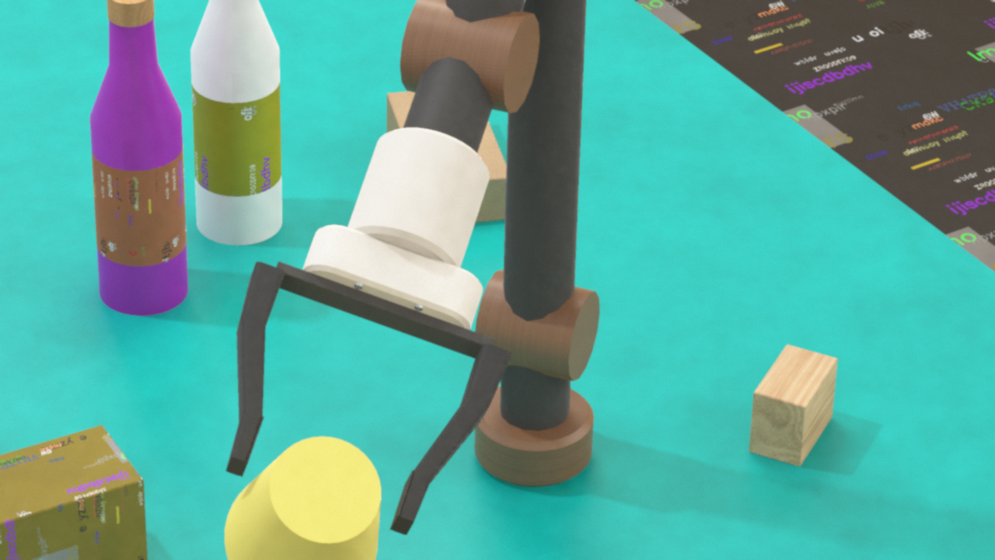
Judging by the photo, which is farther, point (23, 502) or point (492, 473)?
point (492, 473)

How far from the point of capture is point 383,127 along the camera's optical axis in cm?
244.3

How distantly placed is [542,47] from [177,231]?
0.39 metres

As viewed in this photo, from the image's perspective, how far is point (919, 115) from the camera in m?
3.83

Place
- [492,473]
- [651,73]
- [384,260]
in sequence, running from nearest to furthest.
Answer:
[384,260] → [492,473] → [651,73]

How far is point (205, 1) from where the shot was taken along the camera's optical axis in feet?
8.50

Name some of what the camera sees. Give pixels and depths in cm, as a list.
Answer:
- bottle (137,172): 217.3 cm

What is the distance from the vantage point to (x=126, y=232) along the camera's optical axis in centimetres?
220.0

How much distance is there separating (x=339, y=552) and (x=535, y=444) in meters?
0.39

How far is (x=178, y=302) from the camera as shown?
7.372ft

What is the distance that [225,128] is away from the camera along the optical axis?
2.26m

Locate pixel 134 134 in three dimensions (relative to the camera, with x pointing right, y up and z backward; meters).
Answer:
(-0.235, 0.094, -2.159)

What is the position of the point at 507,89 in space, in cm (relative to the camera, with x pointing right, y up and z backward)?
(0.6, 10.5, -184.4)

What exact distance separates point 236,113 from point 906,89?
5.765ft

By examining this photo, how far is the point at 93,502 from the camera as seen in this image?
6.437ft

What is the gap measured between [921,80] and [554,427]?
1898 mm

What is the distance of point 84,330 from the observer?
222.1cm

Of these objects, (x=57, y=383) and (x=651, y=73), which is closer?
(x=57, y=383)
